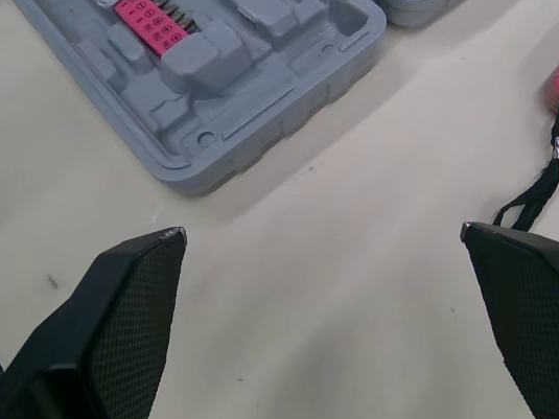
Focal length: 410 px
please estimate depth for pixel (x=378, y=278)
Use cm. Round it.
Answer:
about 15 cm
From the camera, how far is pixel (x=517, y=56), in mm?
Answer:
about 180 mm
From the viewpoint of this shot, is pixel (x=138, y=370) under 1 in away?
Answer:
nope
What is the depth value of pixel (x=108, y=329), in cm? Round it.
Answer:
about 6 cm
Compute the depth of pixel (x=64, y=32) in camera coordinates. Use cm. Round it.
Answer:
about 21 cm
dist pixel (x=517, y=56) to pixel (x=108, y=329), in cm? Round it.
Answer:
about 20 cm
